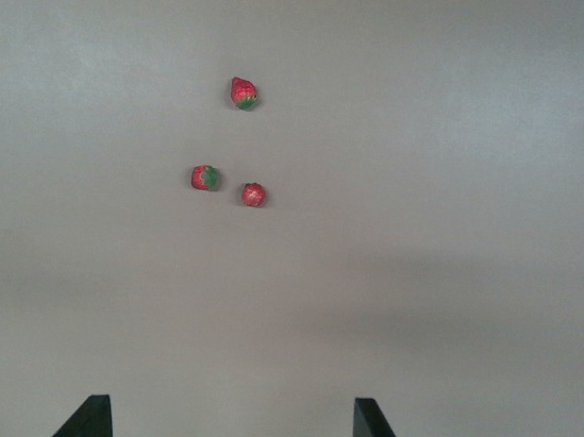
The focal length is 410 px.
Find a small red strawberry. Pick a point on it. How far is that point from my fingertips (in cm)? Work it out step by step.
Where the fingertips would meet: at (237, 406), depth ≈ 16.4 cm
Small red strawberry: at (244, 93), depth ≈ 50.0 cm
Ahead = object depth − fingertip depth = 50.0 − 16.4 = 33.6 cm
Right of the fingertips ≈ -1.4 cm
Down from the fingertips ≈ -25.9 cm
Straight-line distance = √(ahead² + right² + down²) = √(33.6² + (-1.4)² + (-25.9)²) = 42.4 cm
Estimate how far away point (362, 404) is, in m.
0.140
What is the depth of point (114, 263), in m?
0.578
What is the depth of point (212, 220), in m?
0.563
